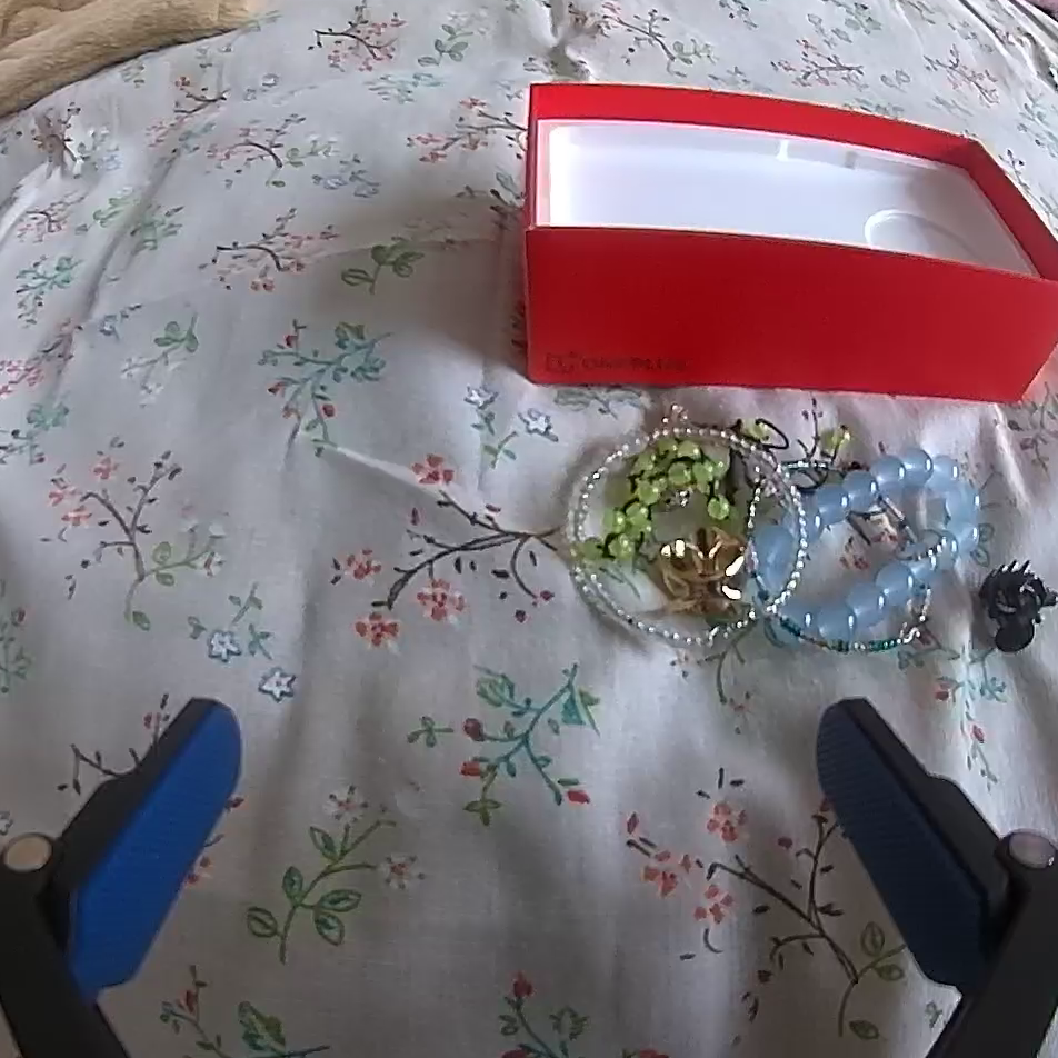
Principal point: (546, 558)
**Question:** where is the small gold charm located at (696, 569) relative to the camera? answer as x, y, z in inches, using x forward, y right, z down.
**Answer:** (6.9, 1.8, 0.6)

